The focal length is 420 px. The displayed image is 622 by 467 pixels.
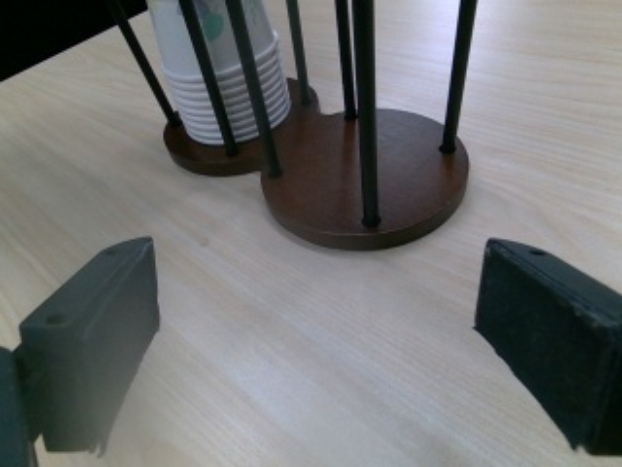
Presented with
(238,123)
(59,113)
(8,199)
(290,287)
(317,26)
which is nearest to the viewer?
(290,287)

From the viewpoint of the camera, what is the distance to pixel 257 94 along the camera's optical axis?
197mm

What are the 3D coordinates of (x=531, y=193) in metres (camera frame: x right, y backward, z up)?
(0.105, -0.210, 0.019)

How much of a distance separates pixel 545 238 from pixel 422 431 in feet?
0.336

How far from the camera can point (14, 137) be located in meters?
0.342

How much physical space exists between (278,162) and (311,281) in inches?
3.15

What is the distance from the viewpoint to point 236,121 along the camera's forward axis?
0.246 metres

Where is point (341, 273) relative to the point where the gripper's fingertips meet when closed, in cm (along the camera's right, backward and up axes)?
(1.3, -7.9, -1.1)

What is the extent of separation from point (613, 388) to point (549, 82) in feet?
0.872

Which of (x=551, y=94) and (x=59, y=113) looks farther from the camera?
(x=59, y=113)

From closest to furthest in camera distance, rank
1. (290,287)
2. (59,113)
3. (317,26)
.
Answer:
(290,287)
(59,113)
(317,26)

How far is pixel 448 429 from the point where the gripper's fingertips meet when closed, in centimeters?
7.7

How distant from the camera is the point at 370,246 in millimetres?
196

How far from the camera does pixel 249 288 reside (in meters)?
0.192

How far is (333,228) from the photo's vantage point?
196 millimetres

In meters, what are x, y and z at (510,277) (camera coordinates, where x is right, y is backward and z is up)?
(0.036, -0.079, -0.008)

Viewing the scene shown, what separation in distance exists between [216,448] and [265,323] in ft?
0.168

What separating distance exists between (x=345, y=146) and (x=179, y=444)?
0.552 feet

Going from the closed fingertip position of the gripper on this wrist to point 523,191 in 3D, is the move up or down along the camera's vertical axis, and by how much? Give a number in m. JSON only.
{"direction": "up", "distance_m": 0.027}

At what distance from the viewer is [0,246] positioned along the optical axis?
0.787ft

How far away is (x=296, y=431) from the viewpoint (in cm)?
14.6

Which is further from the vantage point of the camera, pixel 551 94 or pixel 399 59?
pixel 399 59

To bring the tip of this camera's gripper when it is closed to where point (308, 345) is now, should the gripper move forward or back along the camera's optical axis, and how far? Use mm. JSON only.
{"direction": "forward", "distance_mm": 55}

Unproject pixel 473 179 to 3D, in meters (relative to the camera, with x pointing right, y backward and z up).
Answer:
(0.082, -0.222, 0.027)

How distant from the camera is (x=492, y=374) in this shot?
0.496 feet

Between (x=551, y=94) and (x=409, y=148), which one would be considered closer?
(x=409, y=148)
